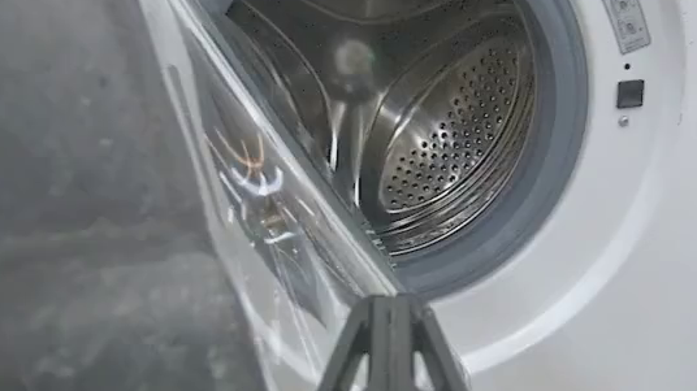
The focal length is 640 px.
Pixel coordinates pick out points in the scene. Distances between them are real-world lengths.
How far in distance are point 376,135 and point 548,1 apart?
42.5 cm

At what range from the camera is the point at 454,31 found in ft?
2.728

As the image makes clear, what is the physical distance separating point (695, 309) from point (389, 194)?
1.473 feet

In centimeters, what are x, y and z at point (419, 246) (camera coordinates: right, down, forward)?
(6.4, 4.9, 59.1)

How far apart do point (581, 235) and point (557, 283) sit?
0.050m

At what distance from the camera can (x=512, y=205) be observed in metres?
0.547

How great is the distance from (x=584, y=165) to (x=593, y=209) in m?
0.041

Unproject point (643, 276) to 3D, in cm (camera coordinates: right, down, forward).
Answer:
(26.1, 7.2, 54.2)

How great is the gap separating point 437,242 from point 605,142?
0.171 m

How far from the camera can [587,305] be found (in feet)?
1.803

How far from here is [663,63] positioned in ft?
1.635

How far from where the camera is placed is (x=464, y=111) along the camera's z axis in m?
0.865

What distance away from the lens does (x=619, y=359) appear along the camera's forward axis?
1.872ft

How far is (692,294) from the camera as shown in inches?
21.68

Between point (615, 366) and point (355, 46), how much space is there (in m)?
0.520

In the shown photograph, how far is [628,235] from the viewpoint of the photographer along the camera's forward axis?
0.538m

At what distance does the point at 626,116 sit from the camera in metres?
0.514

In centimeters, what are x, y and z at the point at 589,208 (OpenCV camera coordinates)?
(20.8, 1.1, 54.0)

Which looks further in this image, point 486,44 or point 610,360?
point 486,44
